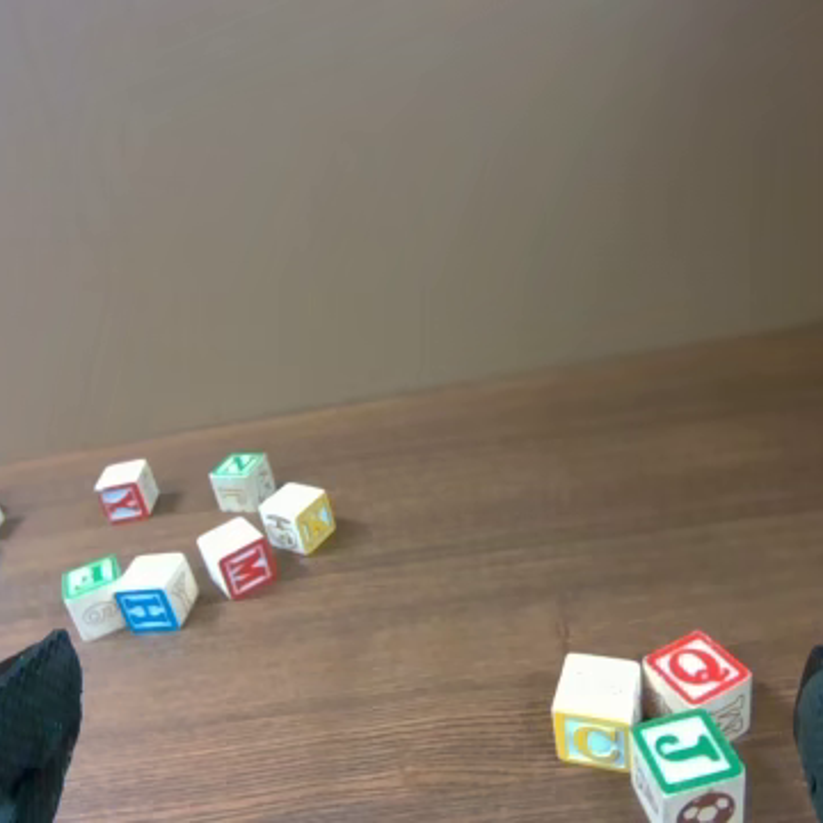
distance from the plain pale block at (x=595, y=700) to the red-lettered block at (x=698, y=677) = 4.1 cm
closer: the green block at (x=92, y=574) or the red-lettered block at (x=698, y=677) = The red-lettered block
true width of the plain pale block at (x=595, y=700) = 3.1 cm
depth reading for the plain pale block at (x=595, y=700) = 28.0 cm
